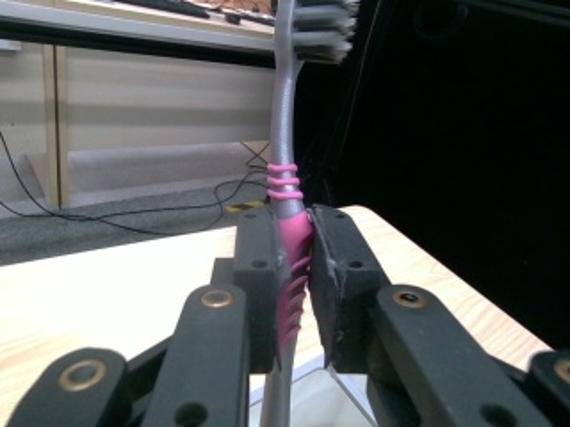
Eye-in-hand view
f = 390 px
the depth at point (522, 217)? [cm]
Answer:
108.7 cm from the camera.
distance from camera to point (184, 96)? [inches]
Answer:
It's 57.5 in away.
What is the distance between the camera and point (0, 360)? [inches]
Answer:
I'd say 10.8 in.
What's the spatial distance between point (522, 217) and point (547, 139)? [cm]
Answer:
About 21.0 cm.
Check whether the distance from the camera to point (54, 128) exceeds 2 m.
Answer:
No.
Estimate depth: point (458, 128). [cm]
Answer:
The depth is 117.9 cm.
